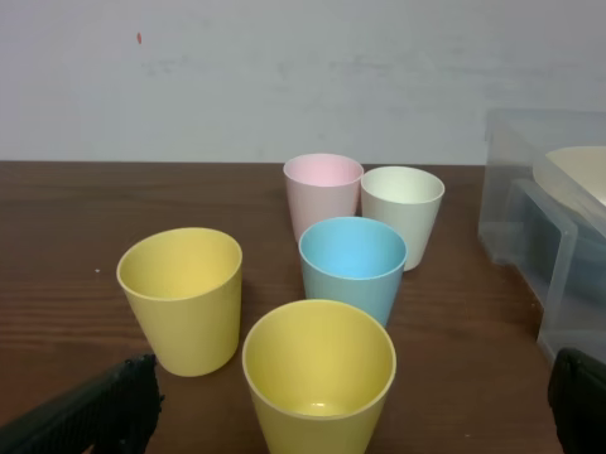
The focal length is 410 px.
<question>Answer false or true: in the wrist camera view, the gripper is to the left of the yellow cup at (179, 271).</question>
<answer>False</answer>
<question>Which side of the blue cup at (352, 250) is the yellow cup at (179, 271) on, left or right?</question>
<answer>Left</answer>
